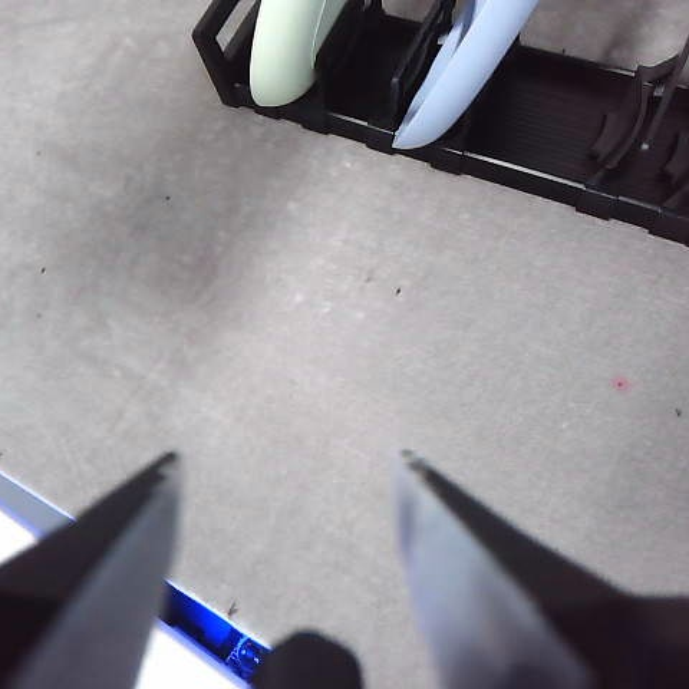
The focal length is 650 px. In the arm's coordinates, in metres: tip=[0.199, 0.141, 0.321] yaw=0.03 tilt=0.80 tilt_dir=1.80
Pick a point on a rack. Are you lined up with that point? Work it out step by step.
Rack: pixel (582, 144)
Going straight down, the gripper lands at: (389, 576)
Offset right in the image ≈ 0.157 m
Offset up in the image ≈ 0.296 m
Image right, in the arm's axes = (cos(yaw), sin(yaw)) = (cos(0.03), sin(0.03)) = (1.000, 0.030)
Image up, in the arm's axes = (-sin(yaw), cos(yaw)) = (-0.030, 1.000)
Move = offset right × image right + offset up × image up = 0.157 × (1.000, 0.030) + 0.296 × (-0.030, 1.000) = (0.148, 0.301) m
Goal = tip + move = (0.199, 0.141) + (0.148, 0.301) = (0.347, 0.442) m
Distance to move = √(0.148² + 0.301²) = 0.335 m
Lined up (within 0.02 m)? 0.335 ≥ 0.02, so no
